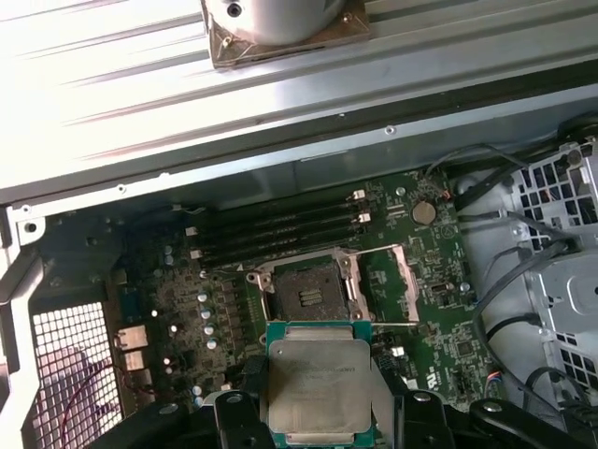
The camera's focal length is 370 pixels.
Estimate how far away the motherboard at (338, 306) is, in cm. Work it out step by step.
Real size ≈ 28.2 cm
Edges: (147, 338), (470, 285)
Apparent size = √((470 - 147)² + (338 - 285)²) = 327 px
Distance from the camera = focal length · real size / apparent size = 370 · 28.2 / 327 = 31.9 cm
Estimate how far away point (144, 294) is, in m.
0.33
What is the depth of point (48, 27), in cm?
38.1
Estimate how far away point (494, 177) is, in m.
0.34
